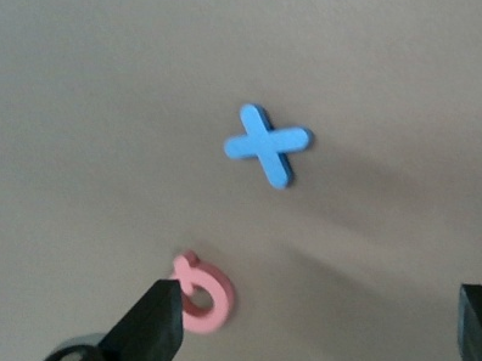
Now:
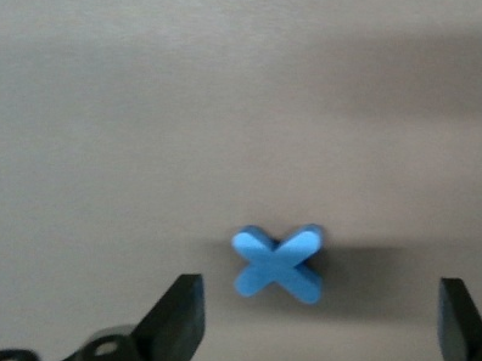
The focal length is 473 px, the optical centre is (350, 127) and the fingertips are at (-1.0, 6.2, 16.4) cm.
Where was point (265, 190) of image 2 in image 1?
[285, 83]
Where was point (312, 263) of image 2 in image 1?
[292, 156]
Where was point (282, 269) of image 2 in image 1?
[268, 148]
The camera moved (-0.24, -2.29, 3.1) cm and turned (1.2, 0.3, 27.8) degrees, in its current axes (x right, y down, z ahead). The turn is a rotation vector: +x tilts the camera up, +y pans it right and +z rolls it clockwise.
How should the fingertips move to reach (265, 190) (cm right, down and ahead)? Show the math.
Same point in image 1: (285, 83)
Lens distortion: small
Without the rotation = (285, 83) rotated by (-1.2, -0.3, -27.8) degrees = (272, 129)
Parallax in y = 129 − 190 = -61 px
Pixels from centre = 129 − 127 = 2 px
Depth = (focal length × move down − pixels from centre × move ahead) / parallax = (473 × (-2.29) − 2 × 3.1) / (-61) = (-1083.17 − 6.2) / (-61) = -1089.37 / (-61) = 17.9 cm
Right of the camera = (x − centre x) × depth / focal length = (265 − 350) × 17.9 / 473 = -3.2 cm
Down from the camera = (y − centre y) × depth / focal length = (190 − 127) × 17.9 / 473 = 2.4 cm
From the fingertips = (right, down, depth) − fingertips = (-3.2, 2.4, 17.9) − (-1.0, 6.2, 16.4) = (-2.2, -3.8, 1.5) cm
Would closing now pinch that exact spot? no
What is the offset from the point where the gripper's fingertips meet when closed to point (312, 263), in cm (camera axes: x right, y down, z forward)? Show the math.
Same point in image 1: (292, 156)
Lens distortion: small
Without the rotation = (292, 156) rotated by (-1.2, -0.3, -27.8) degrees = (312, 190)
Parallax in y = 190 − 263 = -73 px
Pixels from centre = 190 − 127 = 63 px
Depth = (focal length × move down − pixels from centre × move ahead) / parallax = (473 × (-2.29) − 63 × 3.1) / (-73) = (-1083.17 − 195.3) / (-73) = -1278.47 / (-73) = 17.5 cm
Right of the camera = (x − centre x) × depth / focal length = (312 − 350) × 17.5 / 473 = -1.4 cm
Down from the camera = (y − centre y) × depth / focal length = (263 − 127) × 17.5 / 473 = 5.0 cm
From the fingertips = (right, down, depth) − fingertips = (-1.4, 5.0, 17.5) − (-1.0, 6.2, 16.4) = (-0.4, -1.2, 1.1) cm
Would closing now pinch that exact spot? maybe
